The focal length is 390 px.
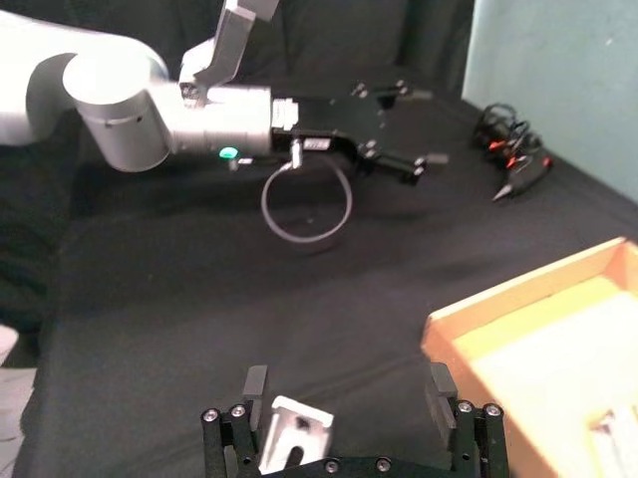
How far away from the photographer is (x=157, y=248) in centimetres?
38.2

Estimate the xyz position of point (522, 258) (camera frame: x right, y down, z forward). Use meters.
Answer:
(0.197, 0.018, 0.375)

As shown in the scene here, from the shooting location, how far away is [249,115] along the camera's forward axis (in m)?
0.309

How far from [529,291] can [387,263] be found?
120 mm

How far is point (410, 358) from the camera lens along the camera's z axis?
29.4 centimetres

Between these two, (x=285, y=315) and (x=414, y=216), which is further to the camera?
(x=414, y=216)

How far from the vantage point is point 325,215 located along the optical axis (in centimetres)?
41.8

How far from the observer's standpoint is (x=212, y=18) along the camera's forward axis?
706 mm

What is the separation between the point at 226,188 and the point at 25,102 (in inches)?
8.19

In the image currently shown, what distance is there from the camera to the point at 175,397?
0.892ft

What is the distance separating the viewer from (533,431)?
254 mm

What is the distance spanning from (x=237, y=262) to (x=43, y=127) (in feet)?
0.625

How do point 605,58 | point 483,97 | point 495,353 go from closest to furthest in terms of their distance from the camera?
point 495,353 < point 605,58 < point 483,97

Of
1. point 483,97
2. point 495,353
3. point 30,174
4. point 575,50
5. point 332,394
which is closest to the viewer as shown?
point 332,394

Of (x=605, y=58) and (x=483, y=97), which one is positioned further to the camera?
(x=483, y=97)

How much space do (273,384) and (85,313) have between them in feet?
0.570

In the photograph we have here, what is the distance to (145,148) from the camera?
314 millimetres

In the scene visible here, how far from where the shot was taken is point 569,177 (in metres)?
0.479

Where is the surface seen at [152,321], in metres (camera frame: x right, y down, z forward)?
(-0.136, 0.067, 0.319)

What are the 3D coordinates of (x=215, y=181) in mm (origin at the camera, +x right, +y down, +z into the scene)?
(-122, -69, 466)

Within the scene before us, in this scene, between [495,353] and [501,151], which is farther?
[501,151]

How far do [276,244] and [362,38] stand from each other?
0.603m

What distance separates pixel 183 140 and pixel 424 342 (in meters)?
0.244
